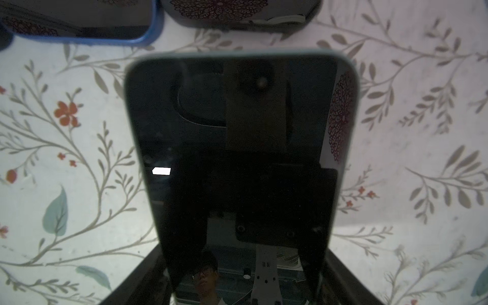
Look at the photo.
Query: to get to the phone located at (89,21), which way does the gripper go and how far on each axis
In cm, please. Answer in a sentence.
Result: The phone located at (89,21) is 7.0 cm to the left, 10.2 cm up and 3.0 cm forward.
